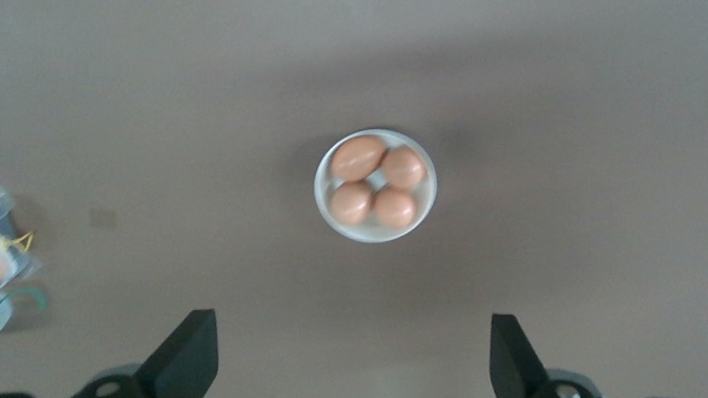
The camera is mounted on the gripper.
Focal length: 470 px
Q1. From the tips of the fingers, how far is it to the topmost egg @ [357, 157]?
1: 14.5 cm 2: 6.8 cm 3: 30.7 cm 4: 65.2 cm
A1. 3

